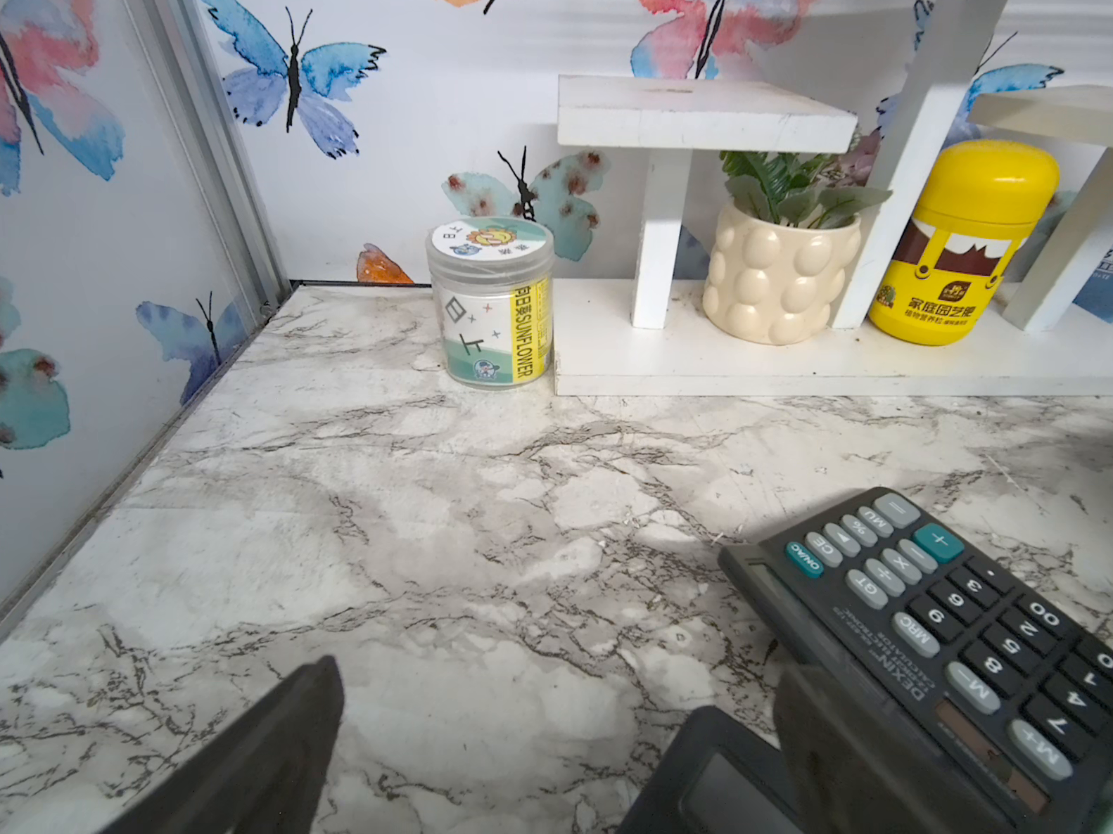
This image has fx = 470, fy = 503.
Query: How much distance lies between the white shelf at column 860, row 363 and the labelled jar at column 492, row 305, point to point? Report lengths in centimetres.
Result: Roughly 26.4 centimetres
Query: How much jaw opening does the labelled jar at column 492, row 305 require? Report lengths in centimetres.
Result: Roughly 7.5 centimetres
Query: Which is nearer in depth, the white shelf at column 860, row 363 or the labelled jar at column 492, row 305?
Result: The labelled jar
